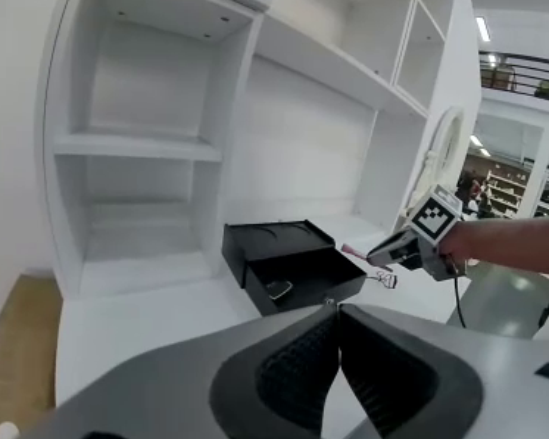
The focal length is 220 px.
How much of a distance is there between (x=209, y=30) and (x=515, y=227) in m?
0.658

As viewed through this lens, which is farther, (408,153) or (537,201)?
(537,201)

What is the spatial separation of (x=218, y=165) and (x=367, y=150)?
729 millimetres

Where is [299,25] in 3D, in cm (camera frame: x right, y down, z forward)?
(2.3, -33.9, 31.1)

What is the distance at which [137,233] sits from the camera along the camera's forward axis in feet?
1.791

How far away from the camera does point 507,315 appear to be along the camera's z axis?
4.438 ft

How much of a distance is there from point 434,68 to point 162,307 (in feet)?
3.462

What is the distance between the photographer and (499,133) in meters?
2.609

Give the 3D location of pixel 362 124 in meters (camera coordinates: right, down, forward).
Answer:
(0.349, -0.394, 0.809)

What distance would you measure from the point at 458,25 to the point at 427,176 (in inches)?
43.96

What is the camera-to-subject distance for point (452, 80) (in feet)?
3.367

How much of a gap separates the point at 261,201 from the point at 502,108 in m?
4.306

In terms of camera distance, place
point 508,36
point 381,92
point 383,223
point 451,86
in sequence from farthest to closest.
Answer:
point 508,36 → point 451,86 → point 383,223 → point 381,92

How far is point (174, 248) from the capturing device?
532 mm

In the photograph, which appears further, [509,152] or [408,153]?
[509,152]

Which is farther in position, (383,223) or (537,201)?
(537,201)

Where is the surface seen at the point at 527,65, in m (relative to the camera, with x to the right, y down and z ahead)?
(4.110, -2.645, 1.632)

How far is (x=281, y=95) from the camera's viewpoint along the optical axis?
1.984ft

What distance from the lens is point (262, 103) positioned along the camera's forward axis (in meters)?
0.594

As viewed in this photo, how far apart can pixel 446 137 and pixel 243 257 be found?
177.4 centimetres

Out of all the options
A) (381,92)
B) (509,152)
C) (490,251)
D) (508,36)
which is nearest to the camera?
(490,251)

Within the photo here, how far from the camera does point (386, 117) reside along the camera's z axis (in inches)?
30.80

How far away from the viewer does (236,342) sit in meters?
0.080
